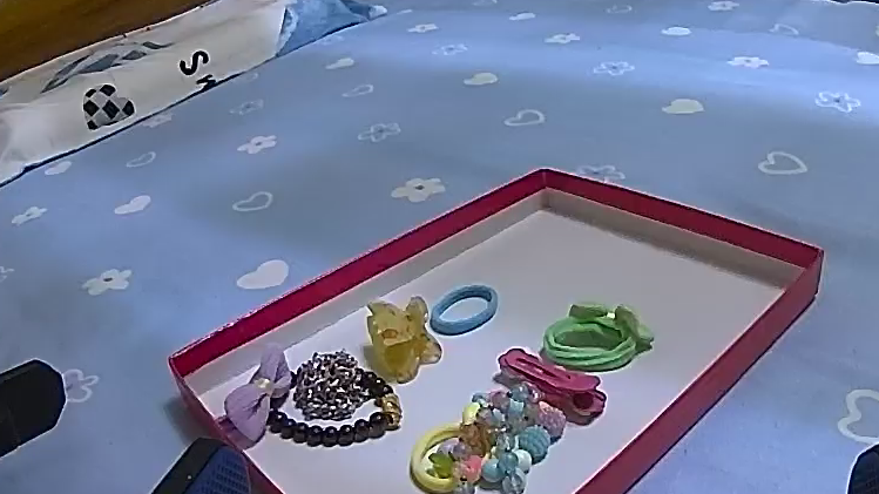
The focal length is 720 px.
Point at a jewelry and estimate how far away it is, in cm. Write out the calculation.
Position in the image: (596, 339)
Edges: (546, 331), (652, 345)
Apparent size = sqrt((652 - 546)**2 + (345 - 331)**2) = 107 px
Actual size ~ 5.4 cm
Depth = focal length * actual size / apparent size = 720 * 5.4 / 107 = 36.3 cm
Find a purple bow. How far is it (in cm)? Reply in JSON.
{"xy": [244, 407], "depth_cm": 30.6}
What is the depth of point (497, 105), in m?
0.705
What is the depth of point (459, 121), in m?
0.683
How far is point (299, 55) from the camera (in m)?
1.010
